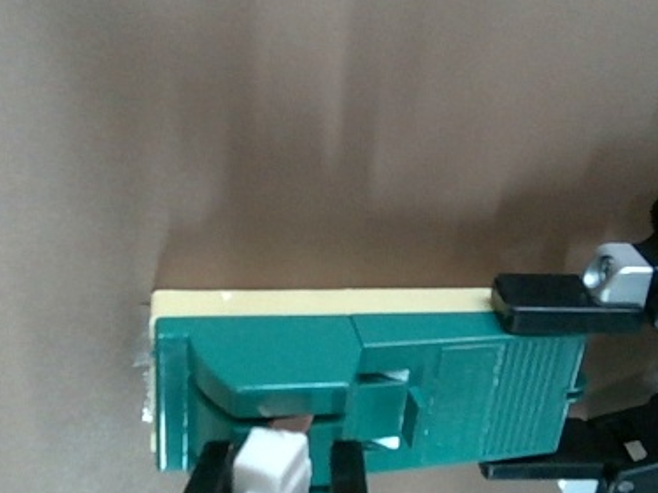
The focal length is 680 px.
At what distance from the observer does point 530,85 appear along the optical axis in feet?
0.607

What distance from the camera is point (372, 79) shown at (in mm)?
176

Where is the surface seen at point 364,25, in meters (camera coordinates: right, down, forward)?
(0.009, -0.055, 0.170)

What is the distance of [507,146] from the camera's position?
0.191 meters

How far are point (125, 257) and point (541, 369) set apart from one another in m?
0.119

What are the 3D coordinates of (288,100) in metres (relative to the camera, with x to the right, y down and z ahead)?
(-0.010, -0.037, 0.174)

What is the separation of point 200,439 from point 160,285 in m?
0.045

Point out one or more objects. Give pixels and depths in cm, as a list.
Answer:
- green block [358, 381]: 17.5 cm

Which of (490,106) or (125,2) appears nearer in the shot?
(125,2)

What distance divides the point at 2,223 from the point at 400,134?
106mm

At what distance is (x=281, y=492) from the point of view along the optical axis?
0.143 metres

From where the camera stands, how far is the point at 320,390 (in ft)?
0.519

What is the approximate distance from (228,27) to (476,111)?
0.070 meters

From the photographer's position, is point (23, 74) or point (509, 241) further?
point (509, 241)

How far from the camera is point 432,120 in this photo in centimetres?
18.4

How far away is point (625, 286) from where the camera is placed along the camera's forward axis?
0.180 meters

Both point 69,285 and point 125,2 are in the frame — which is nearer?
point 125,2

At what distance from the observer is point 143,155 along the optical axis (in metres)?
0.173
